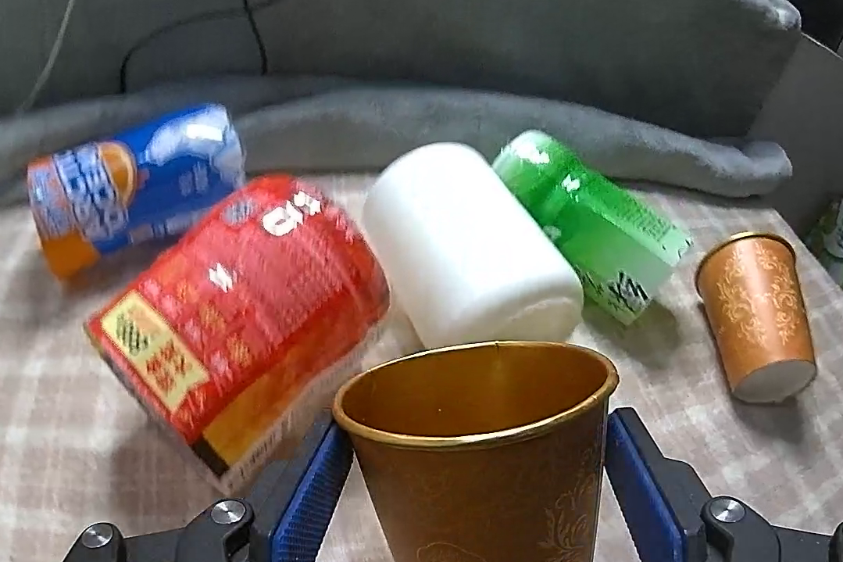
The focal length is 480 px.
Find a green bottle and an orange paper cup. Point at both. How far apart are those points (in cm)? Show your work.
Green bottle: at (590, 226), depth: about 24.7 cm
Orange paper cup: at (496, 523), depth: about 9.1 cm
Offset in the image plane: about 9.9 cm
Depth offset = 24.7 - 9.1 = 15.6 cm
Distance = sqrt(offset in the image plane^2 + depth offset^2) = sqrt(9.9^2 + 15.6^2) = 18.5 cm
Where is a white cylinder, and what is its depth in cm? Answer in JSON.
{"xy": [469, 249], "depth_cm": 18.7}
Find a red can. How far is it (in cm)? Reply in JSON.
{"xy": [238, 312], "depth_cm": 13.0}
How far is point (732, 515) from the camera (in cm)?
7.2
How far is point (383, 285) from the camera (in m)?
0.172
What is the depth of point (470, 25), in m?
0.308
